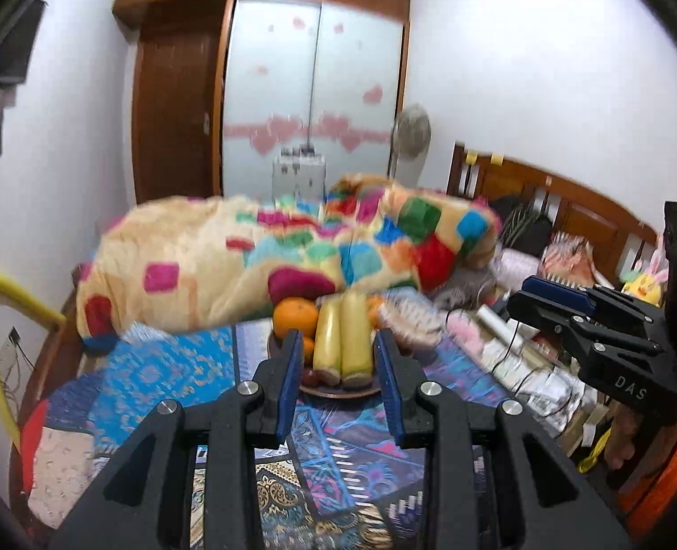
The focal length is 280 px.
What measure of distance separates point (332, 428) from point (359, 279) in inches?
18.12

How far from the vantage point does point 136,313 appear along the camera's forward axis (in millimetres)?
507

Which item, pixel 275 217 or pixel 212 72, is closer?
pixel 275 217

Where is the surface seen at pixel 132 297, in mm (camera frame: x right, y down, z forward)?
(-493, 57, 518)

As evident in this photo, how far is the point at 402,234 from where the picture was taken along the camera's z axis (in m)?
0.850

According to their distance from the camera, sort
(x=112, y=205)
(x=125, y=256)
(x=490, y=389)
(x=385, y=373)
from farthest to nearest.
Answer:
1. (x=112, y=205)
2. (x=125, y=256)
3. (x=490, y=389)
4. (x=385, y=373)

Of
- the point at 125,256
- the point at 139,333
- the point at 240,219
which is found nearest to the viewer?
the point at 139,333

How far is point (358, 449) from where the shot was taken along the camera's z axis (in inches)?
9.47

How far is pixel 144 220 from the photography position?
0.649 meters

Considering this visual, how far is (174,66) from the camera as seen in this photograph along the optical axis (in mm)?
1642

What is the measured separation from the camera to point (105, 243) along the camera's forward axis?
565mm

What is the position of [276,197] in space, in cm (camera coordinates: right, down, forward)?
(-42.7, -52.7, 179.4)

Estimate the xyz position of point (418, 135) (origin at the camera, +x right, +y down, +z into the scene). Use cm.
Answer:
(57.7, -99.5, 172.5)

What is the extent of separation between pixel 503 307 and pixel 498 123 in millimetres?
1201

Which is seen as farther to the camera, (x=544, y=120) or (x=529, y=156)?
(x=529, y=156)

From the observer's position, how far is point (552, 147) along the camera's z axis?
3.129 ft

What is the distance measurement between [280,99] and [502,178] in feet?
5.439

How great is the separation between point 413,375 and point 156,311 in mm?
605

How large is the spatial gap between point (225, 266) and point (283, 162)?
1314mm

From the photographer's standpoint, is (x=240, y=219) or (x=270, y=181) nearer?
(x=240, y=219)

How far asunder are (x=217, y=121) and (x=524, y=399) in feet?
7.367

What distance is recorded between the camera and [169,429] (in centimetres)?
5.8

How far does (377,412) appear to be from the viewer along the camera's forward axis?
0.285 m
